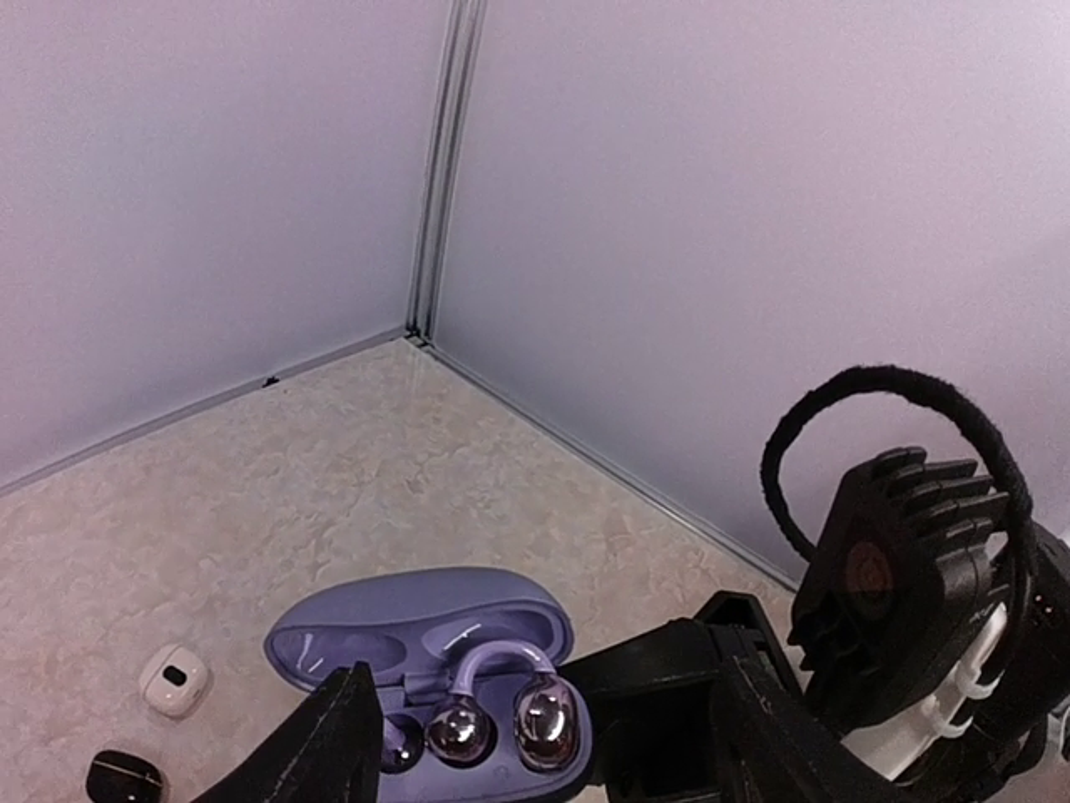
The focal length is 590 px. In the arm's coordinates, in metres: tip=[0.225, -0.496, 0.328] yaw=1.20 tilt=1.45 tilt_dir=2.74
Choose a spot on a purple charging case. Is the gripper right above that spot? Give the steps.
Purple charging case: pixel (410, 623)
Going straight down, the gripper lands at: (539, 704)
Gap right in the image ≈ -0.026 m
Gap up in the image ≈ 0.014 m
Image right, in the arm's axes = (cos(yaw), sin(yaw)) = (cos(1.20), sin(1.20)) = (0.362, 0.932)
Image up, in the arm's axes = (-sin(yaw), cos(yaw)) = (-0.932, 0.362)
Move = gap right · image right + gap up · image up = -0.026 · (0.362, 0.932) + 0.014 · (-0.932, 0.362) = (-0.022, -0.019) m
Target = tip + move = (0.225, -0.496) + (-0.022, -0.019) = (0.203, -0.515) m
Distance to move = √((-0.022)² + (-0.019)²) = 0.029 m
Lined up (within 0.02 m)? 0.029 ≥ 0.02, so no
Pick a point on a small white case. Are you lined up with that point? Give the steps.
Small white case: pixel (173, 685)
Going straight down, the gripper lands at: (539, 704)
Gap right in the image ≈ -0.200 m
Gap up in the image ≈ 0.117 m
Image right, in the arm's axes = (cos(yaw), sin(yaw)) = (cos(1.20), sin(1.20)) = (0.362, 0.932)
Image up, in the arm's axes = (-sin(yaw), cos(yaw)) = (-0.932, 0.362)
Move = gap right · image right + gap up · image up = -0.200 · (0.362, 0.932) + 0.117 · (-0.932, 0.362) = (-0.181, -0.144) m
Target = tip + move = (0.225, -0.496) + (-0.181, -0.144) = (0.044, -0.640) m
Distance to move = √((-0.181)² + (-0.144)²) = 0.231 m
Lined up (within 0.02 m)? 0.231 ≥ 0.02, so no
